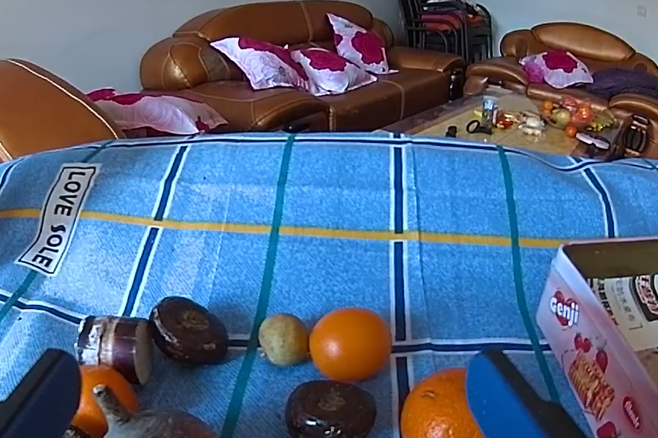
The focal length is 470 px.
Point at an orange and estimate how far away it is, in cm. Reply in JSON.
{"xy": [439, 430], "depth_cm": 15.3}
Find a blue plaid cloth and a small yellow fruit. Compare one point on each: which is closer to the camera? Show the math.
Blue plaid cloth: pixel (443, 237), depth ≈ 27.9 cm
Small yellow fruit: pixel (283, 333), depth ≈ 21.6 cm
Comparison: 21.6 < 27.9
Answer: small yellow fruit
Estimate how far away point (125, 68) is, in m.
2.316
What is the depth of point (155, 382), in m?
0.216
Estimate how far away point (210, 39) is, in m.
2.338
